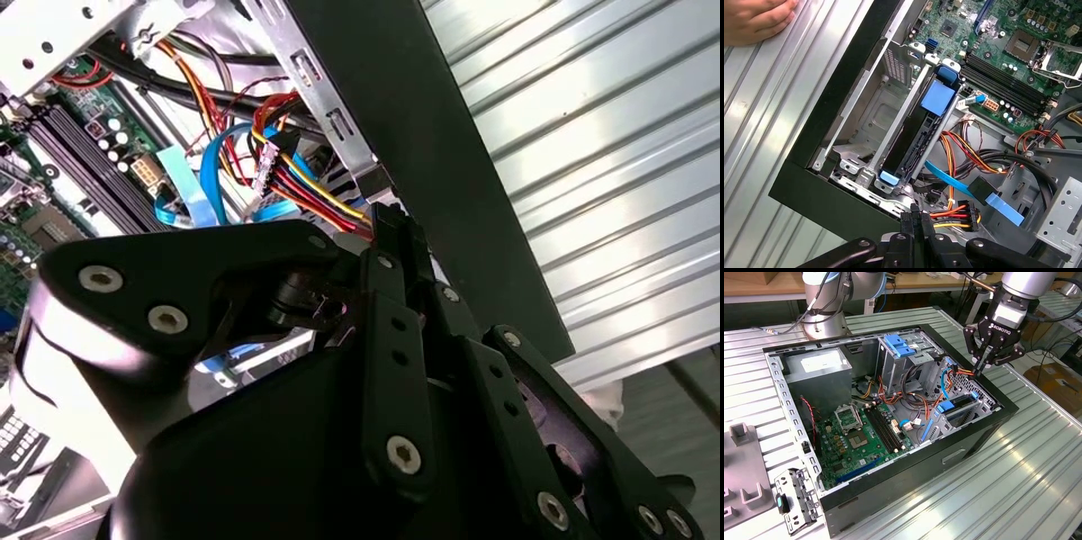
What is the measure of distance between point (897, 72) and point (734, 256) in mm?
395

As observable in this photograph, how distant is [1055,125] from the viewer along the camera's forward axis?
342 mm

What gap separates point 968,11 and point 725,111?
0.420 m

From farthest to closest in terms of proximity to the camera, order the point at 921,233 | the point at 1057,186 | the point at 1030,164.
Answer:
the point at 1030,164
the point at 1057,186
the point at 921,233

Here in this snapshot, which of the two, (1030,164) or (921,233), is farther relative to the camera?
(1030,164)

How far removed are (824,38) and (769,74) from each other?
0.358 feet

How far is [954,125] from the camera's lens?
1.134 ft

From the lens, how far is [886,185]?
7.67 inches

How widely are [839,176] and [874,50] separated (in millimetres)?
111

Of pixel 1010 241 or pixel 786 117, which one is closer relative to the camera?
pixel 1010 241

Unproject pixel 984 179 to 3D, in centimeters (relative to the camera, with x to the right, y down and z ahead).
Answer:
(5.5, 2.9, 15.0)

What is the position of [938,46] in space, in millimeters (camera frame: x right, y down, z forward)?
(54, -138, 334)

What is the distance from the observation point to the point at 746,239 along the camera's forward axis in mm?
360

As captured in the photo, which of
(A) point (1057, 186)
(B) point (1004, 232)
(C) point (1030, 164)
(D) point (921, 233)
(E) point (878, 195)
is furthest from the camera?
(B) point (1004, 232)

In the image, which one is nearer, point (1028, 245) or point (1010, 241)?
point (1028, 245)

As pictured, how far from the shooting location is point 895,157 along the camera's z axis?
20.0 centimetres

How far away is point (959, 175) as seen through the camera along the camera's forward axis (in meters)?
0.281

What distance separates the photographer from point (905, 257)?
90 millimetres

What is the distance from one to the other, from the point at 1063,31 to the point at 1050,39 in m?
0.023

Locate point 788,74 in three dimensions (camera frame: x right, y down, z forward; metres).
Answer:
(-0.187, -0.102, 0.358)

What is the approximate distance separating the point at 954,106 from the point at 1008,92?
16.9 centimetres

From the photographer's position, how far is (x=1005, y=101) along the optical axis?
1.081 ft

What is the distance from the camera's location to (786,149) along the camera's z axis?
0.359m
